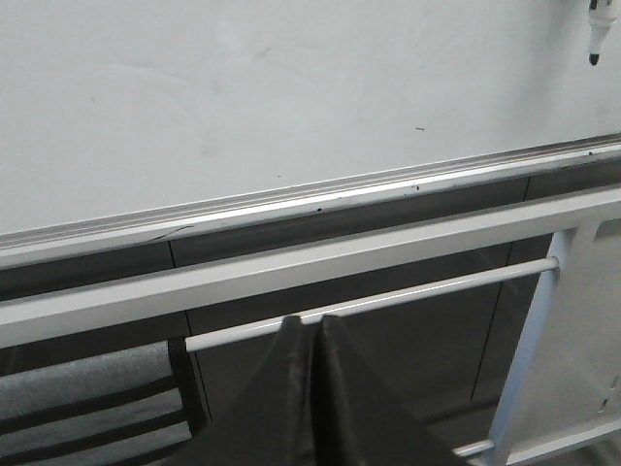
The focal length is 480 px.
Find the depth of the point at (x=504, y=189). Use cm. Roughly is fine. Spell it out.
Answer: thirty-three centimetres
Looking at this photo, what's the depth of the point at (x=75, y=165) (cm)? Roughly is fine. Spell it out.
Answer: twenty-four centimetres
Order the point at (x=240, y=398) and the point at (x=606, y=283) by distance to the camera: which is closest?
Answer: the point at (x=240, y=398)
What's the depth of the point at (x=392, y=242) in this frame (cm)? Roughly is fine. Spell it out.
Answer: thirty-two centimetres
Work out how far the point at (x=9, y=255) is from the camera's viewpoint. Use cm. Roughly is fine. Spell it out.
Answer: twenty-five centimetres
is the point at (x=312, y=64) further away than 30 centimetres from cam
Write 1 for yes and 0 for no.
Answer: 0
